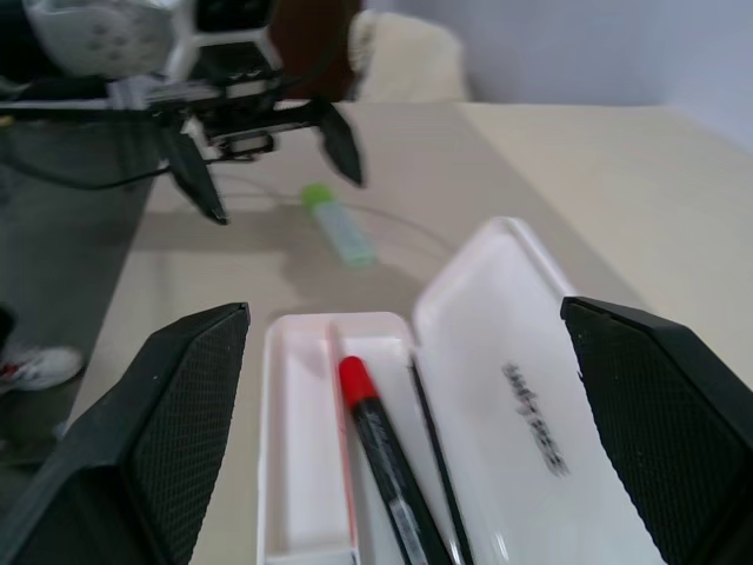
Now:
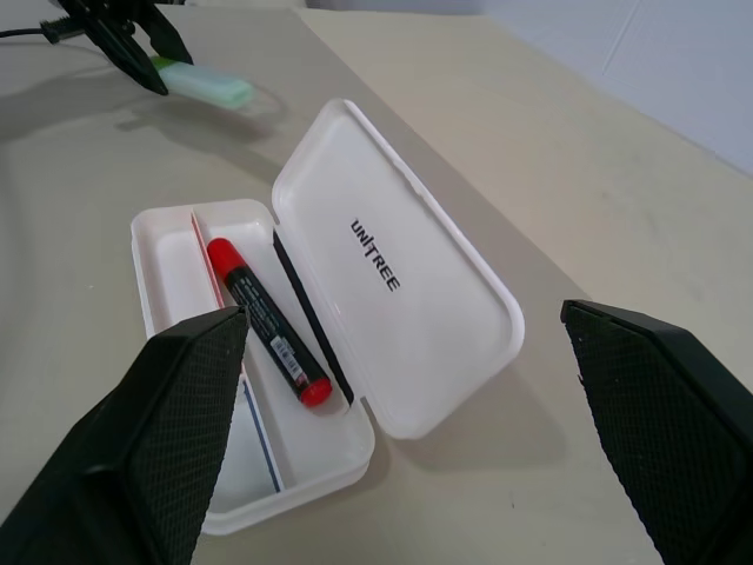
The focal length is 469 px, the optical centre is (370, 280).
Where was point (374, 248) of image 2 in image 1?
[535, 410]
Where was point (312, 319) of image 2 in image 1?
[444, 477]
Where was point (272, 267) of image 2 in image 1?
[404, 400]
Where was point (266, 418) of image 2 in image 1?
out of view
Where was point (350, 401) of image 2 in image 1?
out of view
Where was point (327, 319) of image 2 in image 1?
[463, 481]
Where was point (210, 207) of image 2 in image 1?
[348, 318]
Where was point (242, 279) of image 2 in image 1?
[370, 415]
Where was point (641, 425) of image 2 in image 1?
on the gripper
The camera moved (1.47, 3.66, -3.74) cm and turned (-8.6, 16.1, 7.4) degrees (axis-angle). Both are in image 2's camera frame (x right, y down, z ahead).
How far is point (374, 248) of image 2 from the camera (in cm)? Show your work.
In image 1: (535, 410)
Lens distortion: small
Corrected for the turn = (535, 410) rotated by (8.6, -16.1, -7.4) degrees = (404, 319)
Disparity in y = 319 - 248 = 71 px
Pixels from centre = 319 - 280 = 39 px
Depth = (focal length * move down - pixels from centre * move ahead) / disparity = (469 * 3.66 - 39 * (-3.74)) / 71 = (1716.54 - (-145.86)) / 71 = 1862.4 / 71 = 26.2 cm
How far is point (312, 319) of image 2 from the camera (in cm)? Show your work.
In image 1: (444, 477)
Lens distortion: small
Corrected for the turn = (444, 477) rotated by (8.6, -16.1, -7.4) degrees = (330, 395)
Disparity in y = 395 - 319 = 76 px
Pixels from centre = 395 - 280 = 115 px
Depth = (focal length * move down - pixels from centre * move ahead) / disparity = (469 * 3.66 - 115 * (-3.74)) / 76 = (1716.54 - (-430.1)) / 76 = 2146.64 / 76 = 28.2 cm
